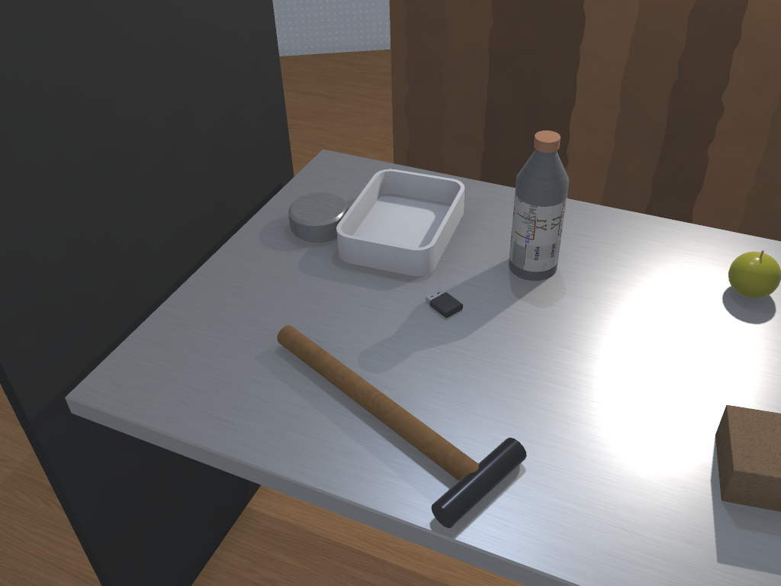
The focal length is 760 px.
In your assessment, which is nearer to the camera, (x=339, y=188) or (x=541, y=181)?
(x=541, y=181)

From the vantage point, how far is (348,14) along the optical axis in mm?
3203

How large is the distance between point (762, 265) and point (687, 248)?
0.426ft

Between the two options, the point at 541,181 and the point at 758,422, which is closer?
the point at 758,422

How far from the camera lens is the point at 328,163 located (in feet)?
4.08

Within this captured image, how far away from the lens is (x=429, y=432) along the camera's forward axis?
768 mm

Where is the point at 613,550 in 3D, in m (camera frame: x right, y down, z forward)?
(0.202, 0.233, 0.688)

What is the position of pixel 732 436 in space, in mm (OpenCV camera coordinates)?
(327, 137, 726)

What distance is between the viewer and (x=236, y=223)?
1227 mm

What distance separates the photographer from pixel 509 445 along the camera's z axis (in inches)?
29.55

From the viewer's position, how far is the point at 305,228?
105.7 centimetres

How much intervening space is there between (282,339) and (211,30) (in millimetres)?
461

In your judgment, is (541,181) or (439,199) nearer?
(541,181)

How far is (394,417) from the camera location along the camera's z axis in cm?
78.7

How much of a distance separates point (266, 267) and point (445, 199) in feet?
0.95

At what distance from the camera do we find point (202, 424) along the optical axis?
32.18 inches

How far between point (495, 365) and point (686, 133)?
0.70 metres
